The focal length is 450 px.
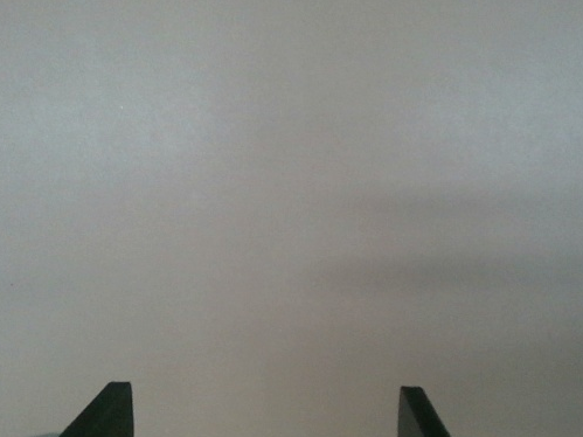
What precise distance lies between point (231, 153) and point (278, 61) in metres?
0.126

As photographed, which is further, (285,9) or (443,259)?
(443,259)

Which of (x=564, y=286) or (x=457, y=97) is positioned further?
(x=564, y=286)

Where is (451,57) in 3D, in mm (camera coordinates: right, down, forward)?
(199, -199, 569)

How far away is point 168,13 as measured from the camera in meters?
0.549

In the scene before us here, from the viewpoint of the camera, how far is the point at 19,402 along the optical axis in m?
0.600

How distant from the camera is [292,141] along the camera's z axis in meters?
0.574

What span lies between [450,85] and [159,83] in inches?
14.18

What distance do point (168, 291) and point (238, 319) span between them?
0.325 feet

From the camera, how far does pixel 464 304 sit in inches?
24.01

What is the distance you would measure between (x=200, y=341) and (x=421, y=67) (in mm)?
454

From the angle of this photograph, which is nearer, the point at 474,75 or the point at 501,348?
the point at 474,75

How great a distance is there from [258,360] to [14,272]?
0.337 meters

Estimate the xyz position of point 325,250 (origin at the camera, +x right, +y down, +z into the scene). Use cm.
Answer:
(4.4, 4.2, 59.3)

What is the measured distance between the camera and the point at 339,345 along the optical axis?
60.9 centimetres

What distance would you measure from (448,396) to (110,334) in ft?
1.555

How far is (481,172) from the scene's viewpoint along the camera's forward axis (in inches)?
23.19

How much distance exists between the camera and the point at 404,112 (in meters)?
0.575

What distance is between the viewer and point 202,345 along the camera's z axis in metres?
0.601

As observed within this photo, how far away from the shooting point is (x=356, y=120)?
1.882 feet

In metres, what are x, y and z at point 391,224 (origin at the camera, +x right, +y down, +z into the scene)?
(0.131, 0.009, 0.592)
